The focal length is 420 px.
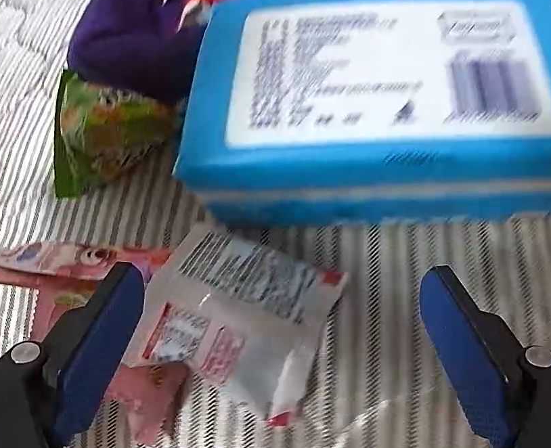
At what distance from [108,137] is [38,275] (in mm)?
70

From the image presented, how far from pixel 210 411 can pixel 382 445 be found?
70 mm

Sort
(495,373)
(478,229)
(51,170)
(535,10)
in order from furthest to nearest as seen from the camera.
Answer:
(51,170) → (478,229) → (535,10) → (495,373)

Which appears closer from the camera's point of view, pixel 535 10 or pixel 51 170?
pixel 535 10

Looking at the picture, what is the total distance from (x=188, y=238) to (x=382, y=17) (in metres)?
0.115

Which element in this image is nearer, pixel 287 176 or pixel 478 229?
pixel 287 176

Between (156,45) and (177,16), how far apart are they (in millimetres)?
67

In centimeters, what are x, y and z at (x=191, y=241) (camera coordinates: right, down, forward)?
(-3.3, 0.7, 16.4)

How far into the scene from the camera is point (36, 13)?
0.315 meters

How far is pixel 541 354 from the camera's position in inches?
2.83

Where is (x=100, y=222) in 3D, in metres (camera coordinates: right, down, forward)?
(-0.092, 0.001, 0.207)

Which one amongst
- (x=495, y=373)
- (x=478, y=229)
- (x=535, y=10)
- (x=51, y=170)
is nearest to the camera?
(x=495, y=373)

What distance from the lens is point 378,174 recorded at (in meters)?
0.130

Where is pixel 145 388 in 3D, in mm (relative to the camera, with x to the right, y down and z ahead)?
(-50, 66, 150)

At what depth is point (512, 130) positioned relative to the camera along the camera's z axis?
0.374 ft

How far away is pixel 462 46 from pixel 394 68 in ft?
0.090

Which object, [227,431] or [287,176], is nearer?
[287,176]

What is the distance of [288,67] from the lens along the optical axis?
0.140 m

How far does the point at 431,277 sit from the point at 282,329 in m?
0.065

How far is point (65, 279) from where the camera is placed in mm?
162

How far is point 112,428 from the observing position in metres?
0.165

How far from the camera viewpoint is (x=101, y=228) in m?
0.205

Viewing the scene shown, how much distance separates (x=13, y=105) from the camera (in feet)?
0.881
